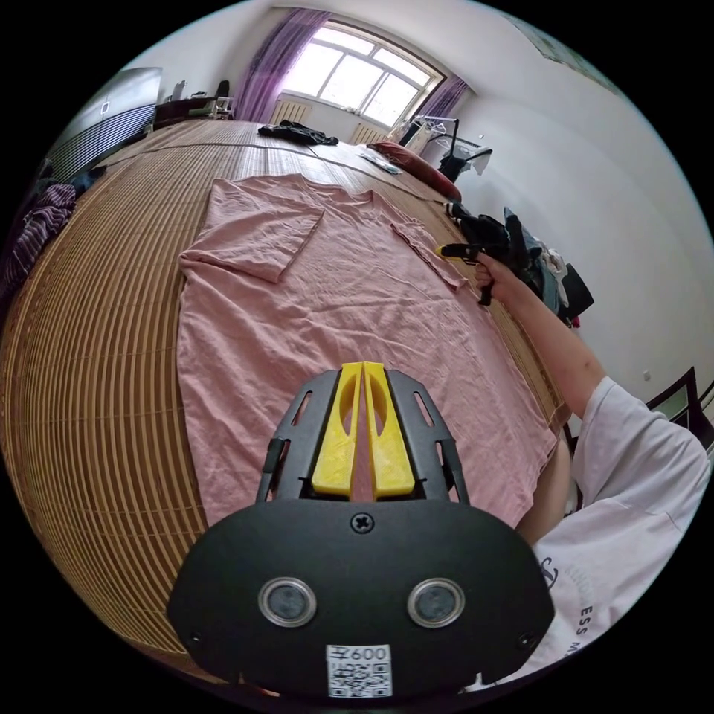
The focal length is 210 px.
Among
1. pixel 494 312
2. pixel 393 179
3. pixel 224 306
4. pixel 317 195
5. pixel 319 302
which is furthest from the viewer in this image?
pixel 393 179

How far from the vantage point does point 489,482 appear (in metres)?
0.549

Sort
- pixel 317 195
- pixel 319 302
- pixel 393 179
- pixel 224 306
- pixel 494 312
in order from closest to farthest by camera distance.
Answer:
1. pixel 224 306
2. pixel 319 302
3. pixel 317 195
4. pixel 494 312
5. pixel 393 179

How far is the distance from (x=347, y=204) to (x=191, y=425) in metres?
1.087

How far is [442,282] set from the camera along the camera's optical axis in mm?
911

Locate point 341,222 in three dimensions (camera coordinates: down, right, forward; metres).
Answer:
(-0.603, -0.086, 0.769)

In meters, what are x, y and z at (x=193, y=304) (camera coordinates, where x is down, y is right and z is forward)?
(-0.129, -0.362, 0.357)

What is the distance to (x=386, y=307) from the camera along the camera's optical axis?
641 millimetres

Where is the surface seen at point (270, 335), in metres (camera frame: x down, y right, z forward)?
(-0.064, -0.197, 0.427)

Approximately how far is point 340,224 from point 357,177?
887 millimetres

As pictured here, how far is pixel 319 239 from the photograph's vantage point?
65.6 centimetres

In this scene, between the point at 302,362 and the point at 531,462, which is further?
the point at 531,462

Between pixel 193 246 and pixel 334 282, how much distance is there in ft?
1.393

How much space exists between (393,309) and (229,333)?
476 mm

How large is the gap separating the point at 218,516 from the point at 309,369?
33.2 centimetres

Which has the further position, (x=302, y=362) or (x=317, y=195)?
(x=317, y=195)

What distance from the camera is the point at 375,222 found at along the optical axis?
89.9cm

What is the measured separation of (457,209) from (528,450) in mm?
1948

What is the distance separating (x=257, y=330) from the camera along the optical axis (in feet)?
1.358

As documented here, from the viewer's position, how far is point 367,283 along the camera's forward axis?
66.2 centimetres

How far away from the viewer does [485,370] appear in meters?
0.784

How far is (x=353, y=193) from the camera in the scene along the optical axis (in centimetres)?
98.6

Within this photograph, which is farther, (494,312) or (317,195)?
(494,312)
